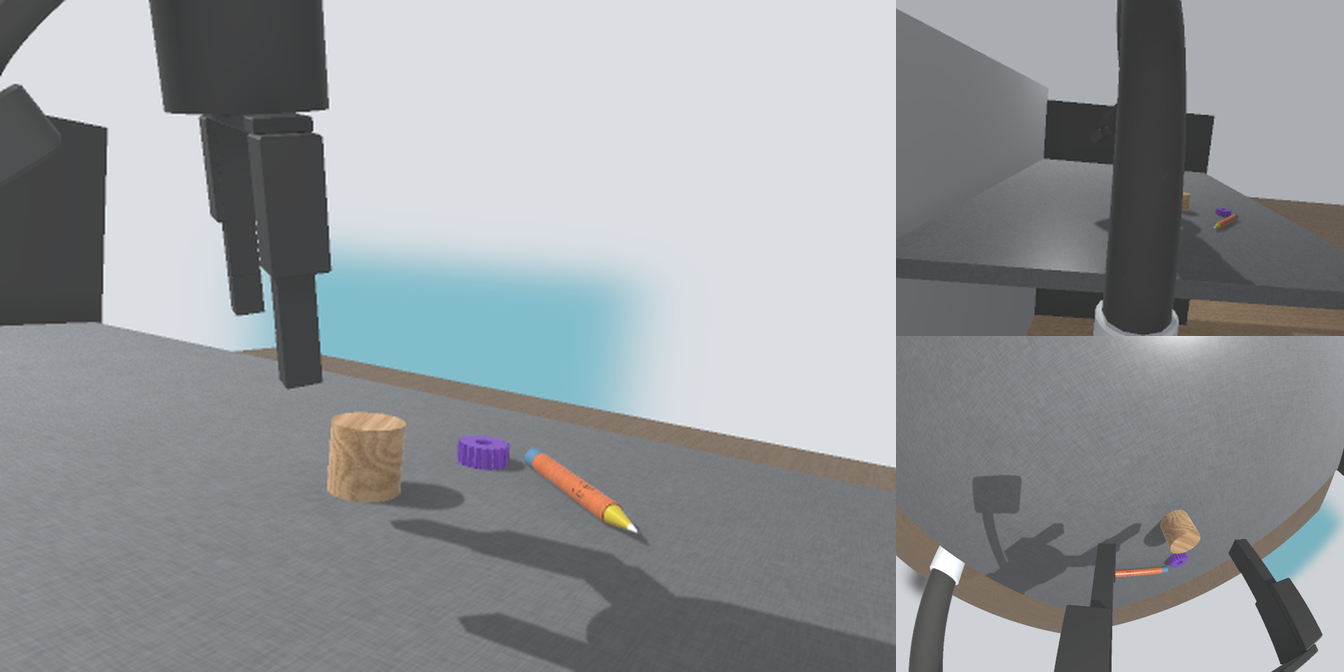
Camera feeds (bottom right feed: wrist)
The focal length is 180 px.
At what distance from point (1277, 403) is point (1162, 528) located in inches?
10.49

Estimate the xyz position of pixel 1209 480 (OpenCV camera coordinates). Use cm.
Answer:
(12.5, -3.3, 22.5)

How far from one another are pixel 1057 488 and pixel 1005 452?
2.86 inches

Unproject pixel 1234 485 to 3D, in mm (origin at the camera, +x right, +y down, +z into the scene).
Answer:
(183, -30, 240)

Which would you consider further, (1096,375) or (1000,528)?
(1000,528)

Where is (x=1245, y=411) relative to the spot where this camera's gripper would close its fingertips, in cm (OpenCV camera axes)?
(11.3, -15.3, 3.5)

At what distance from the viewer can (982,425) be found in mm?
128

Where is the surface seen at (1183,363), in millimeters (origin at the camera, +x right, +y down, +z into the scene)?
(61, -136, 125)

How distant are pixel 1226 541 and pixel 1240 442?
0.252 meters

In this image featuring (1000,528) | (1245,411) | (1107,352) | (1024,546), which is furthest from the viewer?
(1024,546)

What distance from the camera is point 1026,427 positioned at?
144 millimetres

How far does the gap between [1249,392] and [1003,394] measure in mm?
271

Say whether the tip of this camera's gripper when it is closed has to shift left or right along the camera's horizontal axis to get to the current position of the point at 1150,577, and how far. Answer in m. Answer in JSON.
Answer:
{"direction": "right", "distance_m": 0.025}

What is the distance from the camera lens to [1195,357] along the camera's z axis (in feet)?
0.397

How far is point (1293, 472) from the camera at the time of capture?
0.252 meters

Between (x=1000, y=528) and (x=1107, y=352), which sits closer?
(x=1107, y=352)

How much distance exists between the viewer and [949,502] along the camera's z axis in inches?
6.64

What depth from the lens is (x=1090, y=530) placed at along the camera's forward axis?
0.811ft

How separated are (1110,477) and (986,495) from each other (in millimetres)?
160

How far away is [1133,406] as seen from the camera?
150 mm

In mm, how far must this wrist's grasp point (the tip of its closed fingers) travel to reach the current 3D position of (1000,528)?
238

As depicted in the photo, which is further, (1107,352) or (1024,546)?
(1024,546)

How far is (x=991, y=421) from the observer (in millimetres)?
128

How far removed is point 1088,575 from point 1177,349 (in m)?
0.376

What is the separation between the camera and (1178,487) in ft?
0.733

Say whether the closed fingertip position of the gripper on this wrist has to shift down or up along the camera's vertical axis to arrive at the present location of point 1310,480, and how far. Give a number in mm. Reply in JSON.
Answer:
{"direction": "up", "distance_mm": 103}

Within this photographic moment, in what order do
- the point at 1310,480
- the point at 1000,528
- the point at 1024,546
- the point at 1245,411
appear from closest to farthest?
the point at 1245,411 → the point at 1000,528 → the point at 1024,546 → the point at 1310,480
